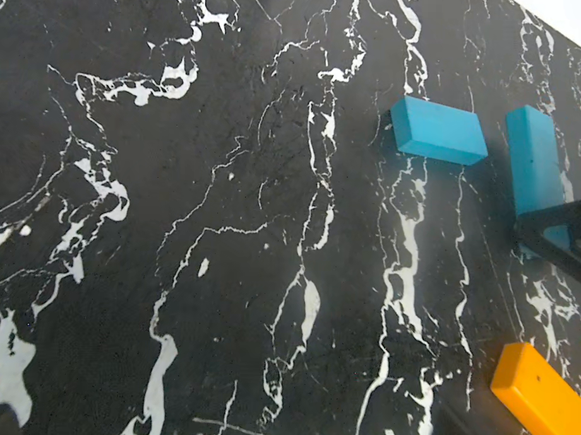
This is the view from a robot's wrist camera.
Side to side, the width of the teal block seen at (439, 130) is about 3.2 centimeters.
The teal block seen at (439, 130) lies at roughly 25.5 centimeters from the camera.
